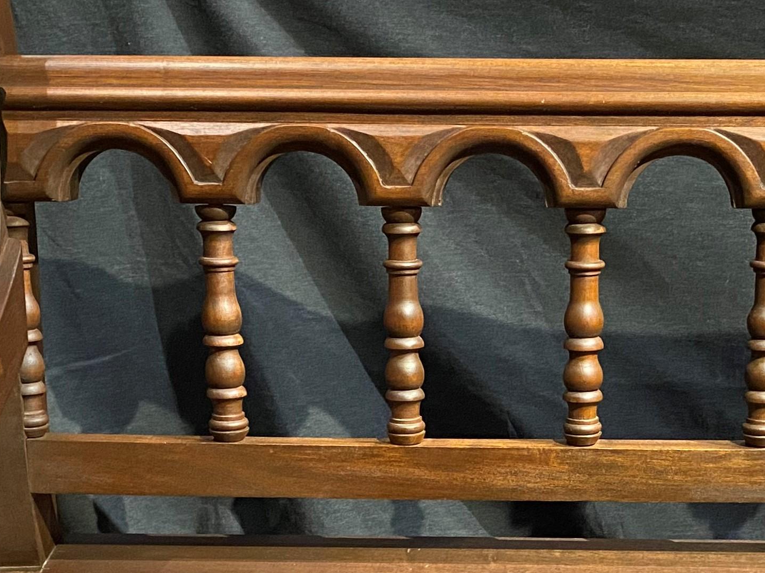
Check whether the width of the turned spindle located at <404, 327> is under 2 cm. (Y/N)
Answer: N
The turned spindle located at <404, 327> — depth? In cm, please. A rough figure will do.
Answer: The camera is separated from the turned spindle located at <404, 327> by 223 cm.
